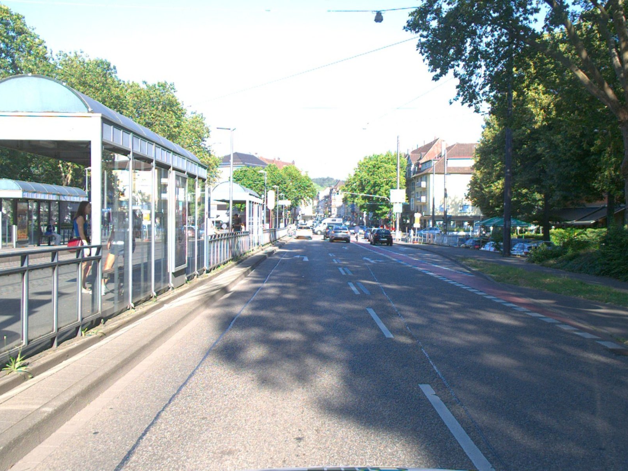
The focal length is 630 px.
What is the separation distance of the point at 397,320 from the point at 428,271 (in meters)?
12.2

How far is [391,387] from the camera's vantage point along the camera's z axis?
245 inches

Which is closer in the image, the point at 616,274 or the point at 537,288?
the point at 537,288

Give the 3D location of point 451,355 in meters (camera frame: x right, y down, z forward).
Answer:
(1.67, 1.39, 7.68)

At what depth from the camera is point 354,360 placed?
7402 millimetres

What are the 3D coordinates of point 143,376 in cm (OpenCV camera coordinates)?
(-173, 137, 646)

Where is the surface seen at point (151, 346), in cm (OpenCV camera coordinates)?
(-193, 126, 758)

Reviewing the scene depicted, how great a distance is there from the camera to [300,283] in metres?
16.9

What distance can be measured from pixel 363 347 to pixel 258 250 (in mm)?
22743

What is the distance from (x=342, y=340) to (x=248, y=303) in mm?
4283

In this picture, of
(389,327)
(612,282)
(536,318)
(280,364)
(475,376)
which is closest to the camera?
(475,376)

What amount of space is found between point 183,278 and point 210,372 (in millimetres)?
6595

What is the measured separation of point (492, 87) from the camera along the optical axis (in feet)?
89.8

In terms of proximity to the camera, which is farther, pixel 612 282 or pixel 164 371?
pixel 612 282

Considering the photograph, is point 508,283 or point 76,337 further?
point 508,283

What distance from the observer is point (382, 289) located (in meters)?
15.7

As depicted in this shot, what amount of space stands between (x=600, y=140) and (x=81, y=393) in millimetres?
22972

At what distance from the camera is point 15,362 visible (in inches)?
228

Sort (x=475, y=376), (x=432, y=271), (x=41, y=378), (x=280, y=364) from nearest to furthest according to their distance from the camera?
(x=41, y=378) < (x=475, y=376) < (x=280, y=364) < (x=432, y=271)

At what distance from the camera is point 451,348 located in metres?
8.18

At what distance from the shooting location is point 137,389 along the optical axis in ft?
19.5

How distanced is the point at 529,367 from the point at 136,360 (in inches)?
170

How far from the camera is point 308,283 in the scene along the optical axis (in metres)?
17.0
